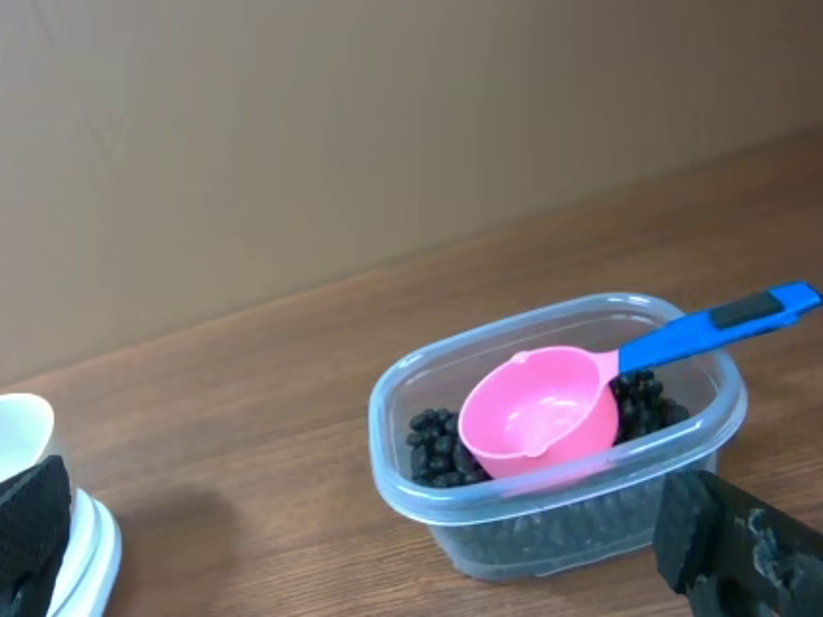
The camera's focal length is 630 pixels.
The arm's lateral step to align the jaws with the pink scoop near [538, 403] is 0.081 meters right.
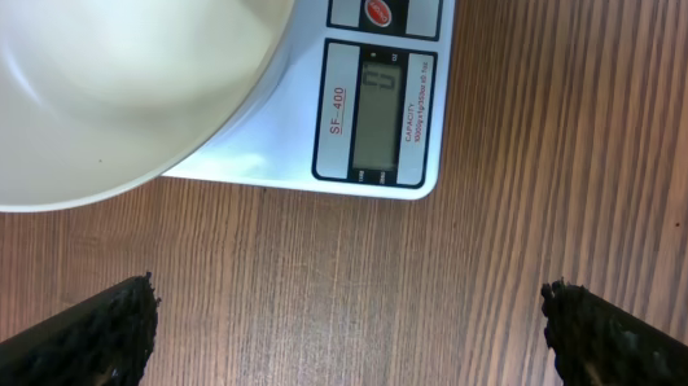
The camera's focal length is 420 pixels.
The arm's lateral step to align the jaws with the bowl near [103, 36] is 0.114 meters left.
